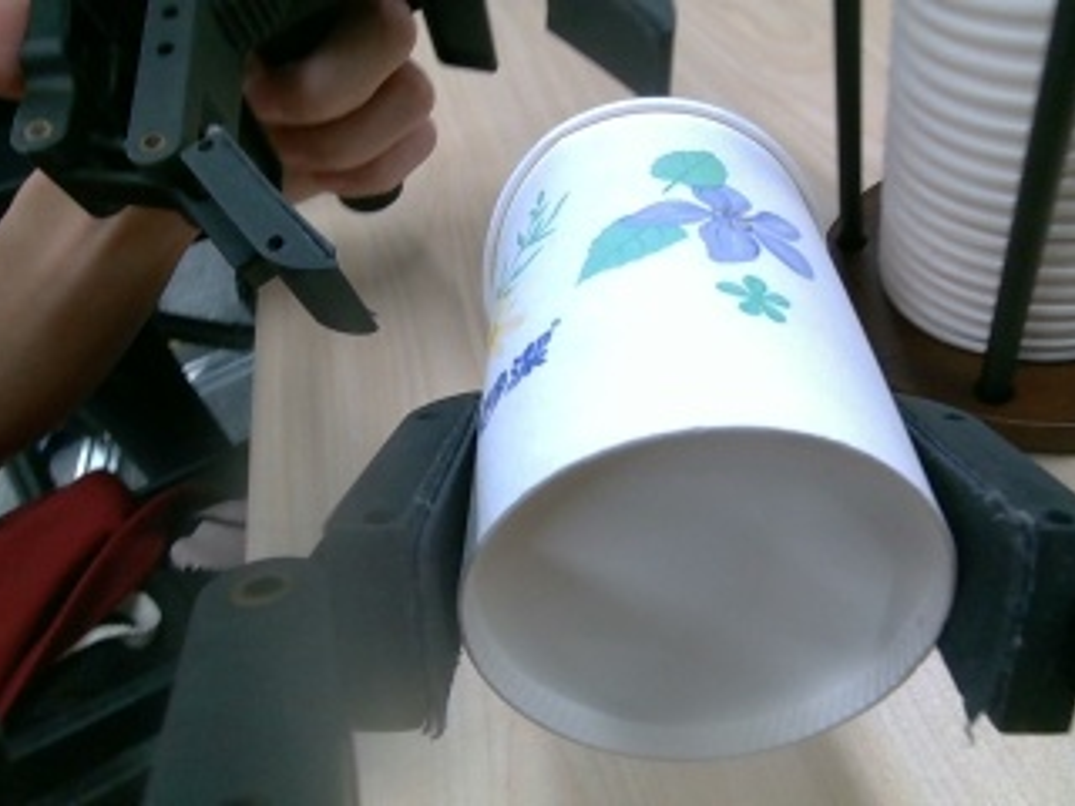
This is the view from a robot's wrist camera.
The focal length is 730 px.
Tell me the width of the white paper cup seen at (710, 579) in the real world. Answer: approximately 4.0 cm
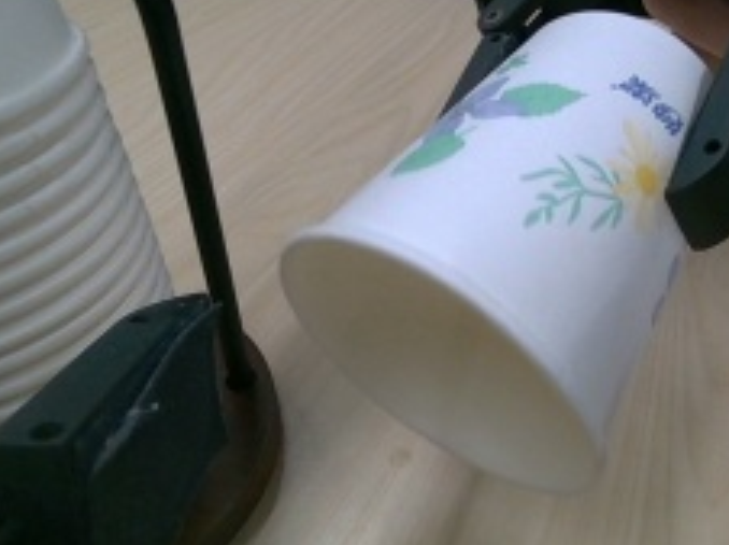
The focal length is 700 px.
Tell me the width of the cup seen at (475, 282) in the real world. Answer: approximately 5.7 cm
